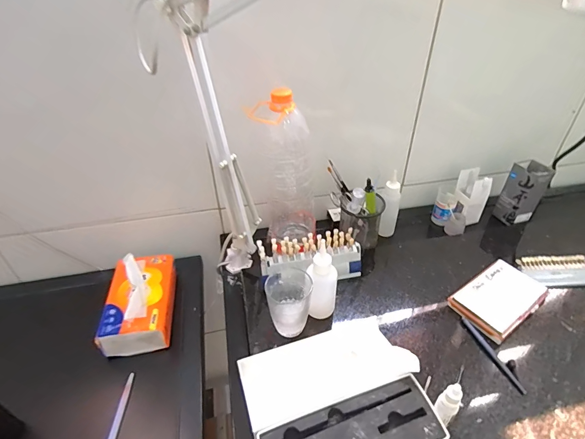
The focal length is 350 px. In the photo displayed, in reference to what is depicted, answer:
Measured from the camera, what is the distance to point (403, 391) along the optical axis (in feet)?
1.46

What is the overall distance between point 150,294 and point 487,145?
0.85 metres

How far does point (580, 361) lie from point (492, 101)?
610 millimetres

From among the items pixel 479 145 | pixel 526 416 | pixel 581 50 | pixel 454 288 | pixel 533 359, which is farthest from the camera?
pixel 479 145

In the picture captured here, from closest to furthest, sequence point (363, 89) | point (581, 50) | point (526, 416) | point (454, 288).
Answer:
point (526, 416), point (454, 288), point (581, 50), point (363, 89)

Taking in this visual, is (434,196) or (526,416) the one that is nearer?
(526,416)

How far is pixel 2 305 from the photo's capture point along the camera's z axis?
29.48 inches

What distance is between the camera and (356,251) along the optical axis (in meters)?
0.61

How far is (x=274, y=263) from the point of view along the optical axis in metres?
0.60

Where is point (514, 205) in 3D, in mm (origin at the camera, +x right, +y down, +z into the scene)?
(474, -31, 723)

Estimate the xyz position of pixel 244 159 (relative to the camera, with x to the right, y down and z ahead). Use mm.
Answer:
(-91, -117, 697)

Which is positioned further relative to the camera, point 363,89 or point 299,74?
point 363,89

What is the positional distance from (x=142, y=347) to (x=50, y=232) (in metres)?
0.29

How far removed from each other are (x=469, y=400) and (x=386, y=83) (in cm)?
83.8

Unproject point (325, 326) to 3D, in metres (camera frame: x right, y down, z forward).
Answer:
(0.055, 0.170, 0.559)

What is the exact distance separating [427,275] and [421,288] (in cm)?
4.1

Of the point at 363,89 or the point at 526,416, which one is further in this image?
the point at 363,89

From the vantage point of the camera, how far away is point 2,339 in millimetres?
753

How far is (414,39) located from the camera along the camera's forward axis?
93.4 cm

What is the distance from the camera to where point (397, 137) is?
1.11 meters

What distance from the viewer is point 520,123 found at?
0.82 meters

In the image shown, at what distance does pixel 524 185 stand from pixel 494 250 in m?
0.15

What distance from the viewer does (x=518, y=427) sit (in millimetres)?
424
